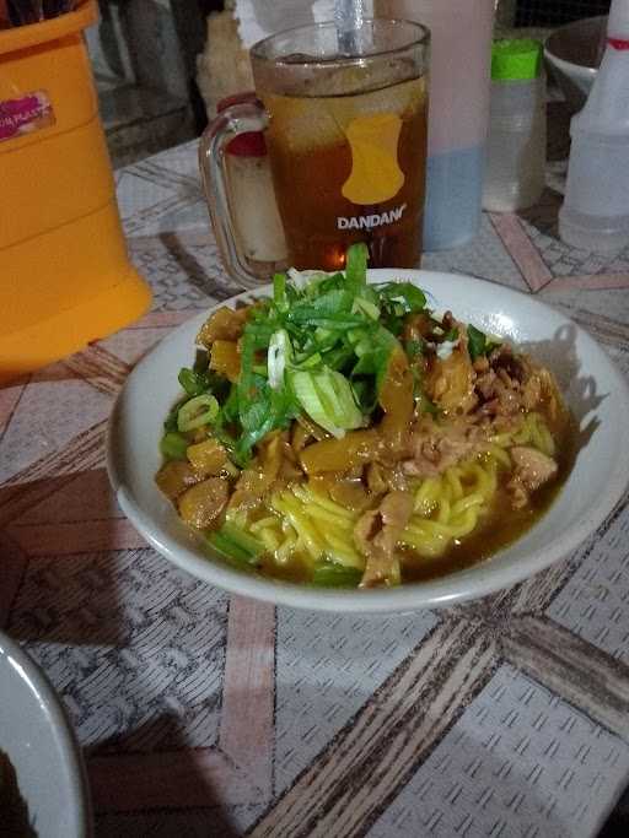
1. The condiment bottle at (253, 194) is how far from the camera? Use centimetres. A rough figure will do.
68 centimetres
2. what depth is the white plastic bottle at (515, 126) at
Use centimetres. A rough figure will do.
71 centimetres
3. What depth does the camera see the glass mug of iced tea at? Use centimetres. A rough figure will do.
61 centimetres
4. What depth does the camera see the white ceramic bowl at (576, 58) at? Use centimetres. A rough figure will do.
79 centimetres
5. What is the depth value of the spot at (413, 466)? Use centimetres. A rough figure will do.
51 centimetres
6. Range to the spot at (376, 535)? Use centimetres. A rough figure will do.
49 centimetres
